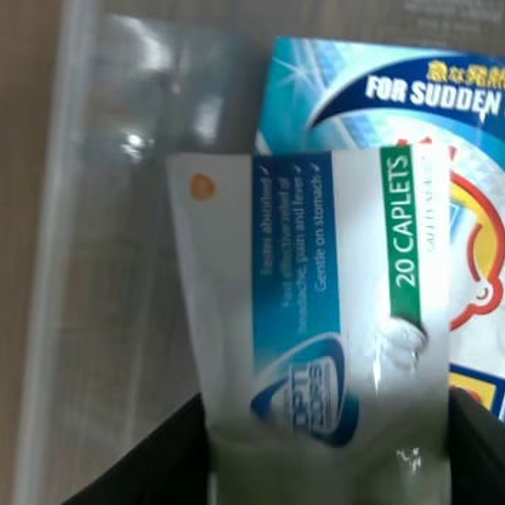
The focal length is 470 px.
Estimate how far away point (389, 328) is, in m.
0.077
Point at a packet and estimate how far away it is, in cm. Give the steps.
Pixel: (312, 231)
Endpoints: (190, 326), (446, 324)
Apparent size = sqrt((446 - 190)**2 + (326 - 324)**2) = 256 px
Actual size ~ 4.3 cm
Depth = focal length * actual size / apparent size = 470 * 4.3 / 256 = 7.9 cm
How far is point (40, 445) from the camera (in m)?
0.245
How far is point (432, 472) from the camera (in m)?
0.078
